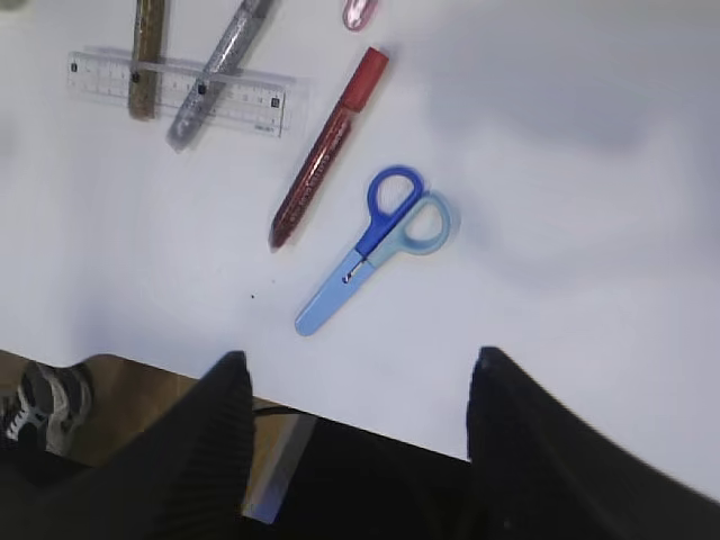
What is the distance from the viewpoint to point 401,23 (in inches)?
11.63

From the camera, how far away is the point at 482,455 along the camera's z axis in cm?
10.8

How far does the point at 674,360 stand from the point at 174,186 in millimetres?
308

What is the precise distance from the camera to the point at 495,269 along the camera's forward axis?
29.7 cm

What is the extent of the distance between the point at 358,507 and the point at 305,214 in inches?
14.38

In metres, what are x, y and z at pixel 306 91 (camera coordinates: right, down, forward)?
(-0.032, -0.091, 0.321)

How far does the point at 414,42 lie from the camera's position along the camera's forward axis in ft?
0.96

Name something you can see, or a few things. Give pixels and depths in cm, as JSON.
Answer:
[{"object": "blue scissors", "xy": [371, 254], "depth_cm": 31.4}]

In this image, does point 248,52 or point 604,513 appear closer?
point 604,513

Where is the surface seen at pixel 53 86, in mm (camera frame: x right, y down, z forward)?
(-218, -115, 394)

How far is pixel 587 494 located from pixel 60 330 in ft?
1.47

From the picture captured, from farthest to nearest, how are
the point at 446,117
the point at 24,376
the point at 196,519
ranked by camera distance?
the point at 24,376, the point at 446,117, the point at 196,519

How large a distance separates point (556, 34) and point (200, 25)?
20.8 centimetres

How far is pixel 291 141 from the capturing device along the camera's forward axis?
1.083 ft

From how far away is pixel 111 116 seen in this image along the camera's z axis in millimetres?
377

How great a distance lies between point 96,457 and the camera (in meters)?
1.60

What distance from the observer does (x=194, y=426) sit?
0.09m

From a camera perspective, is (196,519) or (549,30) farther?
(549,30)
